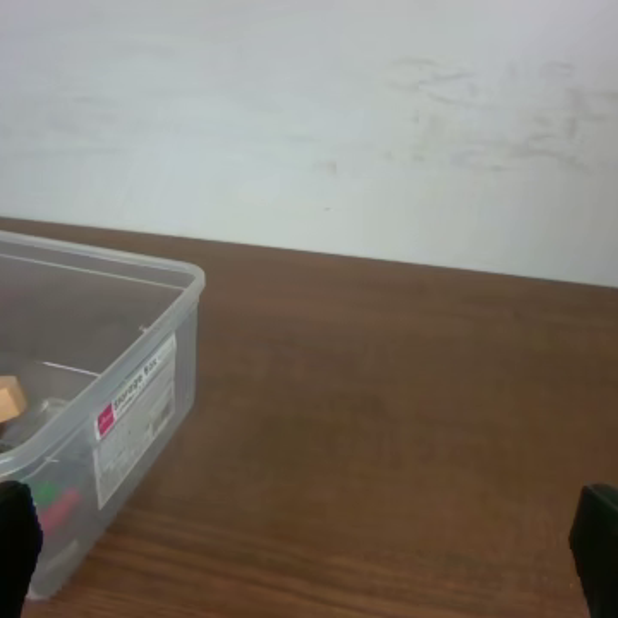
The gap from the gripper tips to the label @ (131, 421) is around 0.214 meters.
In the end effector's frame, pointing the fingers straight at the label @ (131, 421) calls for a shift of 0.091 meters to the left and 0.103 meters down.
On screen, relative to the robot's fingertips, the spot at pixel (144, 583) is lower.
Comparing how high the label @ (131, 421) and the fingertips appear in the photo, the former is higher.
